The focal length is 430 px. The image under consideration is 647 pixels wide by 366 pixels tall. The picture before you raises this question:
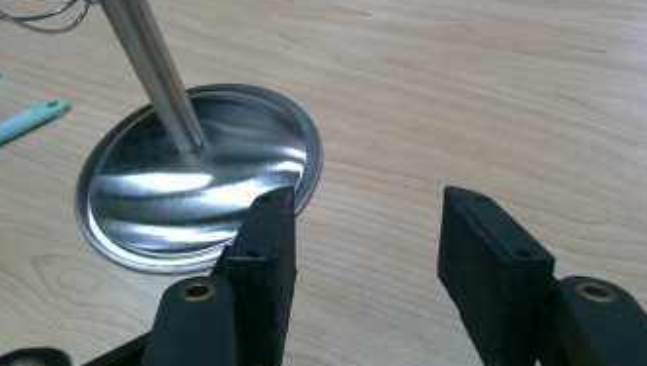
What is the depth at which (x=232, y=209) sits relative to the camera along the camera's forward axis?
230mm

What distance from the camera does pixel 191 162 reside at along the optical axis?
24.5cm

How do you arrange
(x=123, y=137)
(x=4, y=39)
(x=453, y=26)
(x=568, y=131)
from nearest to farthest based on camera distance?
1. (x=568, y=131)
2. (x=123, y=137)
3. (x=453, y=26)
4. (x=4, y=39)

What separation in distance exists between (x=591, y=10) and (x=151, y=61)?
32.1 cm

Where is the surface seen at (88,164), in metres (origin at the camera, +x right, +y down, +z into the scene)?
(-0.144, -0.011, 0.263)

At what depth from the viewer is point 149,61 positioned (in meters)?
0.200

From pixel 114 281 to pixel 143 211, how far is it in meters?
0.040

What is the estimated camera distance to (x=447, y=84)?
0.930 ft

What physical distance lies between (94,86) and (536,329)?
13.27 inches

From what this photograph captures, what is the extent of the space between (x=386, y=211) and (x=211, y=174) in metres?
0.100

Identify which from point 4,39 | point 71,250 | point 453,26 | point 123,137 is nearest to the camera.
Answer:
point 71,250

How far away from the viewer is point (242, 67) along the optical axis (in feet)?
1.040

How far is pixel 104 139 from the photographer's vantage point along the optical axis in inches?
10.94

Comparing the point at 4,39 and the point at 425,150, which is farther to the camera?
the point at 4,39

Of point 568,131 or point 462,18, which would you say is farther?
point 462,18

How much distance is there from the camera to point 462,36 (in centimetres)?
31.7

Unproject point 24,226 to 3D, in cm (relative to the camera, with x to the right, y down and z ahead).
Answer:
(-16.9, 2.5, 24.1)

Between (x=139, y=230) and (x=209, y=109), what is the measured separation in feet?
0.307

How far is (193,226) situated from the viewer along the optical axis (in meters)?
0.226

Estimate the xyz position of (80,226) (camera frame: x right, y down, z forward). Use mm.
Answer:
(-133, 24, 234)

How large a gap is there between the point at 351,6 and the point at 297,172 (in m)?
0.187

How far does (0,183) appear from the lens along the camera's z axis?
264mm

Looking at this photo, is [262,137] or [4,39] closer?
[262,137]
